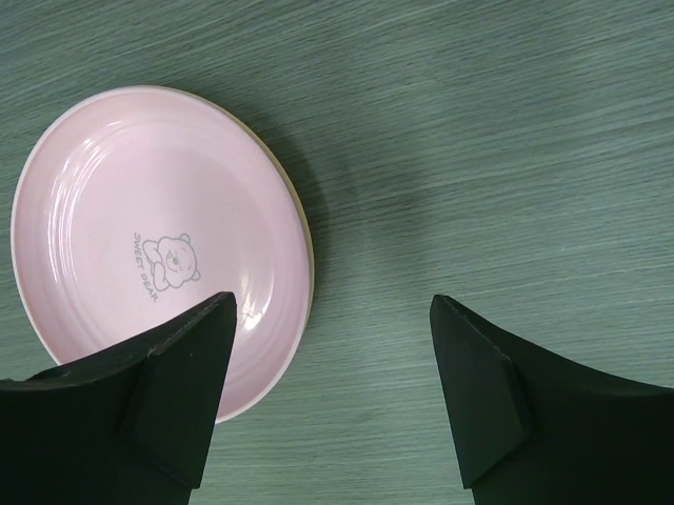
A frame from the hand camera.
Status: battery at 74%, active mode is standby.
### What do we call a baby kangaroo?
A joey.

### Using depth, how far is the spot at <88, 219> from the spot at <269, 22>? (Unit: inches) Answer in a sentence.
The direct distance between the spot at <88, 219> and the spot at <269, 22> works out to 6.4 inches.

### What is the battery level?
74%

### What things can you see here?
A pink plate, two dark gripper jaws and a wood-grain surface.

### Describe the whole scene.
A shiny pink plate with a small bear drawing rests on a greenish surface with a wood-like grain. Two dark gripper jaws reach in from the bottom, and the left one covers part of the plate. The right side of the surface is empty.

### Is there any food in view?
No, there is none.

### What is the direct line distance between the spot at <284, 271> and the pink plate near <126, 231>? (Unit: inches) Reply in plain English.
Straight-line distance, the spot at <284, 271> to the pink plate near <126, 231>: 4.3 inches.

